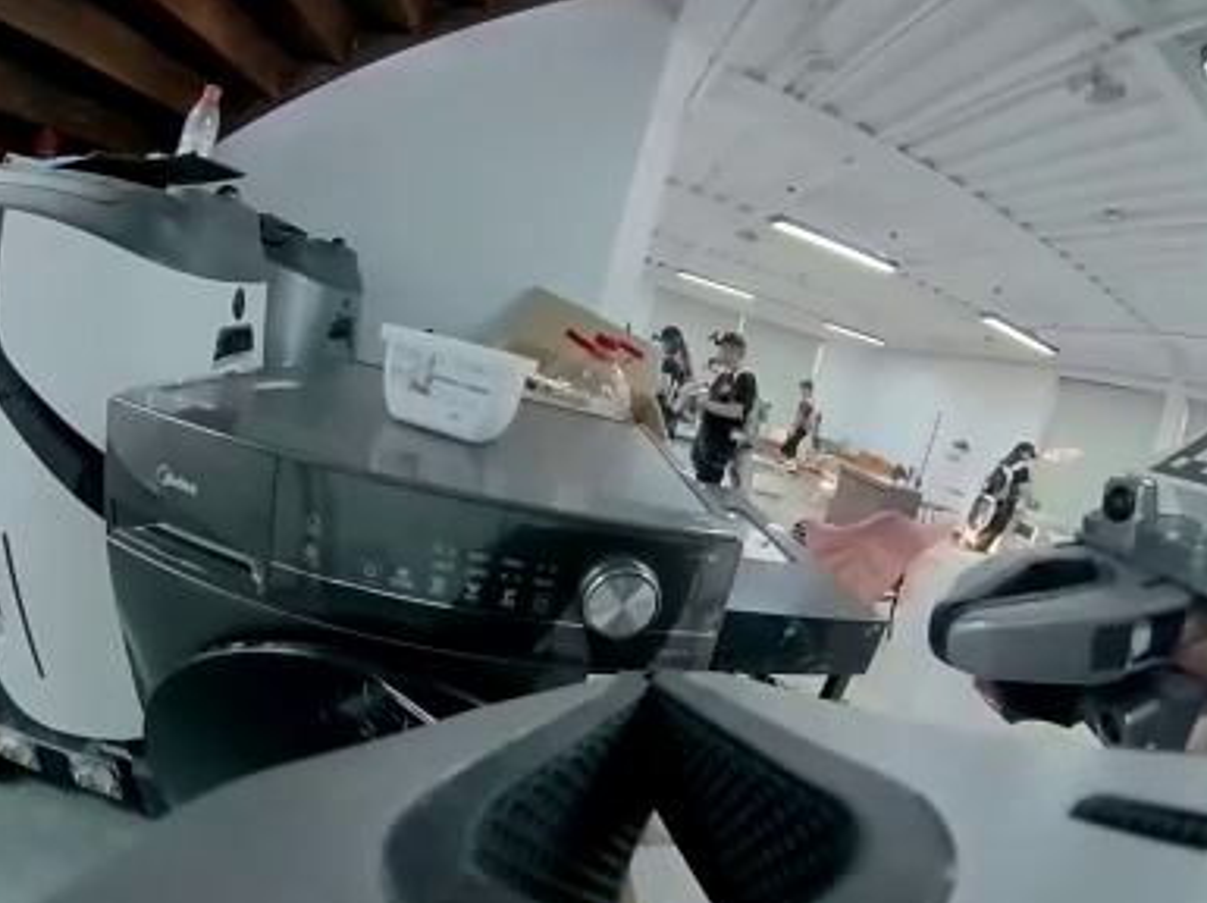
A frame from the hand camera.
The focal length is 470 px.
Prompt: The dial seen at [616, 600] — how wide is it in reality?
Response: 0.066 meters

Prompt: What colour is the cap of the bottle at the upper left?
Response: The bottle's cap is red.

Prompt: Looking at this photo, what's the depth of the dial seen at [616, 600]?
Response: 0.360 meters

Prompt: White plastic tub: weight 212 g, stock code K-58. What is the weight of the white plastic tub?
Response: The white plastic tub weighs 212 g.

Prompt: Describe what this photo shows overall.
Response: A dark front-loading appliance stands close to the camera, with a white container and a cardboard box on top of it. Behind it is a large, bright room with long ceiling lights, where several people in dark clothes are standing or working. Part of another grey gripper device is visible on the right.

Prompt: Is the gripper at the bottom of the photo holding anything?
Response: No, the gripper doesn't appear to be holding anything.

